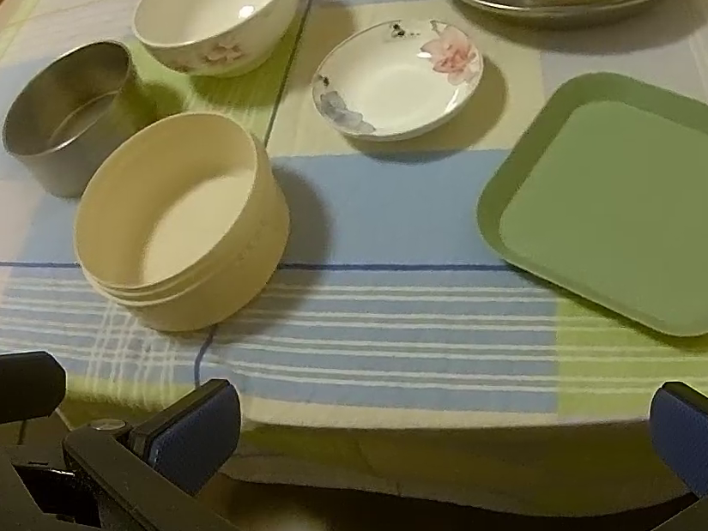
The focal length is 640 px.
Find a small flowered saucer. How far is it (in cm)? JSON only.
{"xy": [397, 80], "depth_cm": 39.8}
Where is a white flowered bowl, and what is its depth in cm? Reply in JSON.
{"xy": [218, 5], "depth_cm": 44.2}
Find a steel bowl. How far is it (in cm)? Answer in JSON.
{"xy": [69, 117], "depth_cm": 44.4}
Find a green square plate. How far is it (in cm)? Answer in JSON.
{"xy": [634, 198], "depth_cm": 32.1}
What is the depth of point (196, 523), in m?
0.064
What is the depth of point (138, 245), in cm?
35.1
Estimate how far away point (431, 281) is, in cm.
31.6
